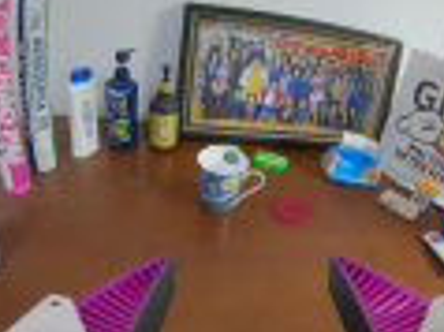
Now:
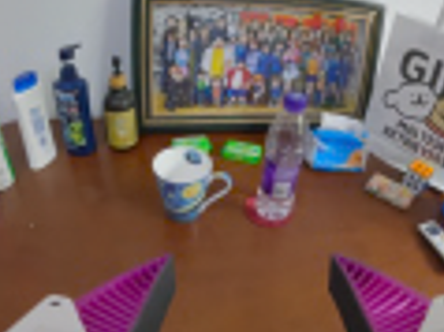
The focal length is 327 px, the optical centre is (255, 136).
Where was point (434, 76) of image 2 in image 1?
[443, 104]
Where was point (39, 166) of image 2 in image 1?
[82, 154]
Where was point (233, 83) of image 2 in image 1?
[266, 101]
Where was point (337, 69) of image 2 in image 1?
[358, 96]
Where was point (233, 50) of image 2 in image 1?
[268, 71]
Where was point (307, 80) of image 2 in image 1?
[331, 103]
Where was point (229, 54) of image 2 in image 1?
[264, 74]
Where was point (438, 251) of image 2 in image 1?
[440, 257]
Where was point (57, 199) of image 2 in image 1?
[99, 185]
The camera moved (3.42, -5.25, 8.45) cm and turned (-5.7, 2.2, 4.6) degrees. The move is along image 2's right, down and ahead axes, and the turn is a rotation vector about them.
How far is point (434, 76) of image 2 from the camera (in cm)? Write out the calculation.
Match in image 1: (443, 104)
Lens distortion: too large to triangulate
Depth ≈ 61.0 cm
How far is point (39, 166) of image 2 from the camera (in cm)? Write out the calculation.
Match in image 1: (82, 154)
Lens distortion: too large to triangulate
Depth ≈ 58.0 cm
